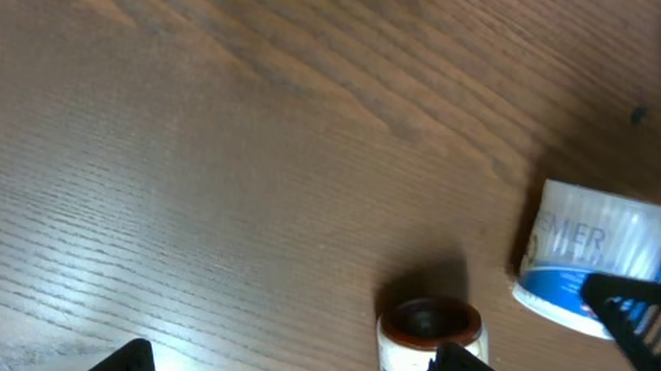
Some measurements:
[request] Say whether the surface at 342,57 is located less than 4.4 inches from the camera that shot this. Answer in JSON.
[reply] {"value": false}
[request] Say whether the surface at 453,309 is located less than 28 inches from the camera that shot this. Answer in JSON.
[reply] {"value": true}
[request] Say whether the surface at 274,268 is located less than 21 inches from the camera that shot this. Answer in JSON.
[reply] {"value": true}
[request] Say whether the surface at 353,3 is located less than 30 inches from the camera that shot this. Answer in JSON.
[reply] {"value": true}
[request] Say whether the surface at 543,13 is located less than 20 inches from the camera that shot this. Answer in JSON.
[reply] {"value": true}
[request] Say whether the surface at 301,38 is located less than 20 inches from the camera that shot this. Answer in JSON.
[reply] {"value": true}
